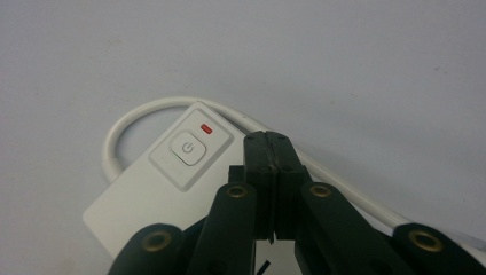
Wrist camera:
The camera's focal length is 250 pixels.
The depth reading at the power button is 128 millimeters.
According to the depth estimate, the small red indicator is 132 millimeters from the camera.
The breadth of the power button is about 13 millimeters.
